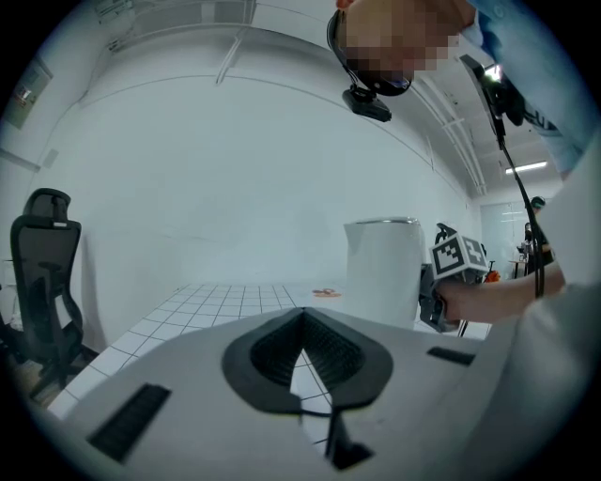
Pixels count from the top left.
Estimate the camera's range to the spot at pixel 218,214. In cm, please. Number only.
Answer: 61.3
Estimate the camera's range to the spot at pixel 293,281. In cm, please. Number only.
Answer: 74.0
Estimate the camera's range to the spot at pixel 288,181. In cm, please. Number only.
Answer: 73.6
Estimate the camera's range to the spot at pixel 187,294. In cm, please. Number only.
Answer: 42.2
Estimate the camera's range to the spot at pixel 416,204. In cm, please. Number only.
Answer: 119.1
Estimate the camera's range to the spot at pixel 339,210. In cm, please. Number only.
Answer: 84.8
